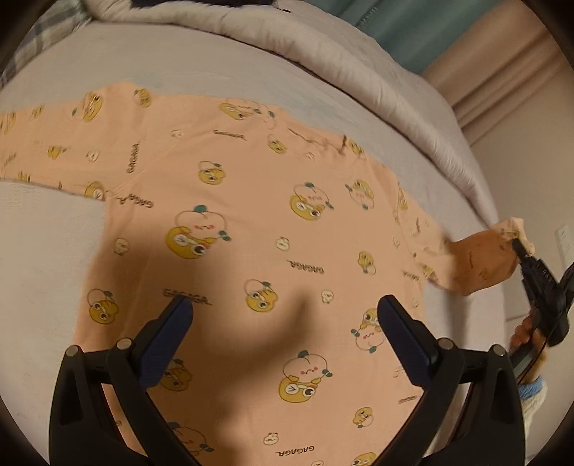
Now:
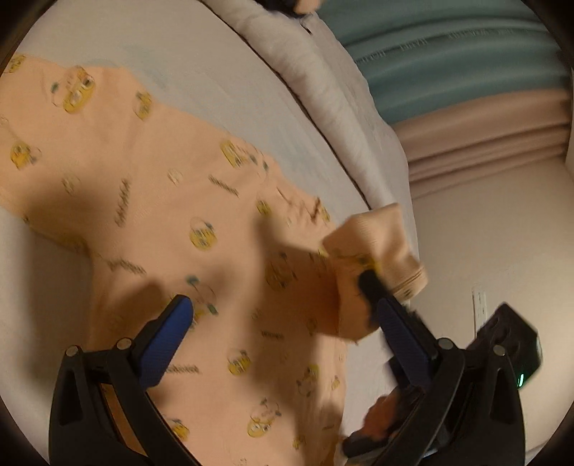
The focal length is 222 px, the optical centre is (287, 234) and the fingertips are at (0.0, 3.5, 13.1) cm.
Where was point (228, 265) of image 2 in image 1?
[241, 195]
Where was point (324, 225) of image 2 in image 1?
[357, 158]
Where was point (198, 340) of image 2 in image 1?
[206, 266]
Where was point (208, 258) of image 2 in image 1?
[217, 190]
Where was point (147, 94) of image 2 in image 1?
[144, 89]
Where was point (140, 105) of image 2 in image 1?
[140, 98]
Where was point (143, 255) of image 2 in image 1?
[151, 192]
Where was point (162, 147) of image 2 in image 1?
[165, 119]
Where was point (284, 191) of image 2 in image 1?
[299, 131]
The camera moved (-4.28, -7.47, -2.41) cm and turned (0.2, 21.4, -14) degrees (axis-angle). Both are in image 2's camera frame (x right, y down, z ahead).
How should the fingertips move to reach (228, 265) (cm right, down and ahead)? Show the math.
Match in image 1: (241, 195)
Lens distortion: small
Without the rotation = (241, 195) rotated by (-0.2, -21.4, 14) degrees = (157, 167)
Shift in y = 167 - 265 = -98 px
Pixels from centre = 167 - 234 = -67 px
Depth = (focal length * move down - pixels from centre * move ahead) / shift = (222 * (-7.47) - (-67) * (-2.41)) / (-98) = (-1658.34 - 161.47) / (-98) = -1819.81 / (-98) = 18.6 cm
Right of the camera ≈ -5.1 cm
Down from the camera ≈ 2.7 cm
Offset = (right, down, depth) - fingertips = (-5.1, 2.7, 18.6) - (0.0, 3.5, 13.1) = (-5.1, -0.8, 5.5) cm
Between the fingers? no
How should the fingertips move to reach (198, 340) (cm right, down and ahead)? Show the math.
Match in image 1: (206, 266)
Lens distortion: too large to triangulate
Depth ≈ 13.8 cm
Right of the camera ≈ -6.5 cm
Down from the camera ≈ 7.6 cm
Offset = (right, down, depth) - fingertips = (-6.5, 7.6, 13.8) - (0.0, 3.5, 13.1) = (-6.5, 4.1, 0.7) cm
Between the fingers? no
